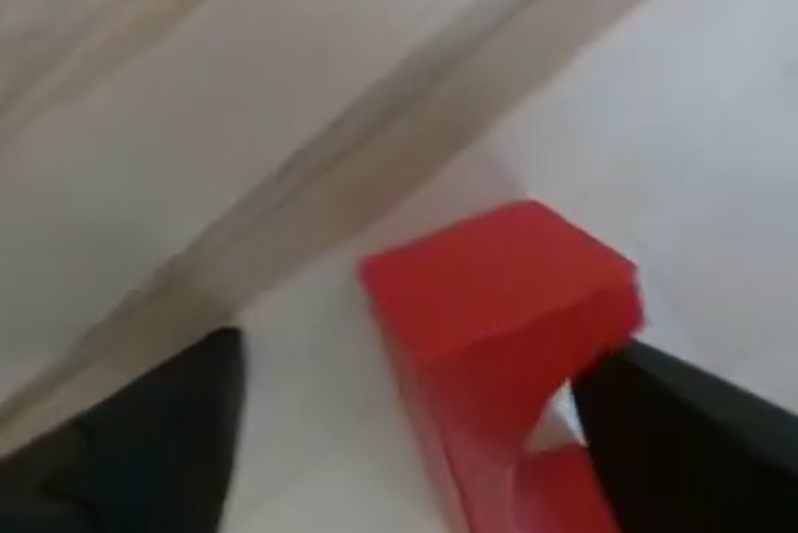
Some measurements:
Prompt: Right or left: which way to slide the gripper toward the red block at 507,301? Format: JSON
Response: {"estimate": "right"}

